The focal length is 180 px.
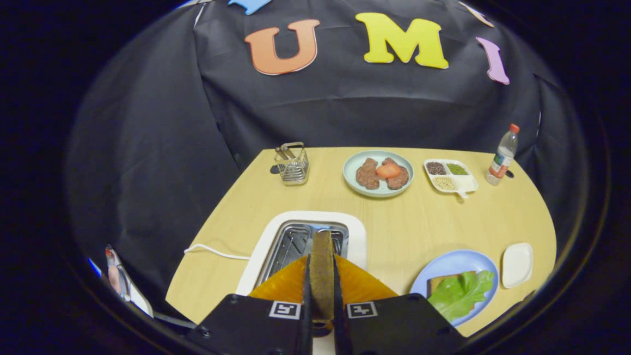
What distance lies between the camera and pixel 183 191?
59.5 cm

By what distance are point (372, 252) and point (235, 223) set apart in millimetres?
341

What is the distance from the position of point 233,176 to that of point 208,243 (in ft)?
1.776

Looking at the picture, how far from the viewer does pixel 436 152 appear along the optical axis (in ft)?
1.728

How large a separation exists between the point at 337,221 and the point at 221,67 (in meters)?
0.845

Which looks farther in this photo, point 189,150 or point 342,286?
point 189,150

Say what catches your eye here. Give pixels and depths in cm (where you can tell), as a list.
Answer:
- bread slice (322, 271)
- plate (377, 190): 42.6 cm

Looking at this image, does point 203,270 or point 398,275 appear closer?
point 398,275

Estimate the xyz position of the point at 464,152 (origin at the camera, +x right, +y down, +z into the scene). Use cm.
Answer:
(58.3, -11.7, 49.9)

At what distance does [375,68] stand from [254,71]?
0.482m

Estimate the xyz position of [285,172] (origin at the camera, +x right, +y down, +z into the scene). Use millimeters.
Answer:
(-85, -17, 492)

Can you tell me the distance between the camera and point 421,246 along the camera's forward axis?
0.276 meters

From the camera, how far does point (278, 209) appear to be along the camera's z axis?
43.5cm

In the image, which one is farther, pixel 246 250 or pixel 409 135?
pixel 409 135

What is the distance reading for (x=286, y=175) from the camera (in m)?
0.496

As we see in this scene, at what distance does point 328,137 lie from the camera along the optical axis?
2.372ft

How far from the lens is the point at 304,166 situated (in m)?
0.507

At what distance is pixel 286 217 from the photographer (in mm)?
212
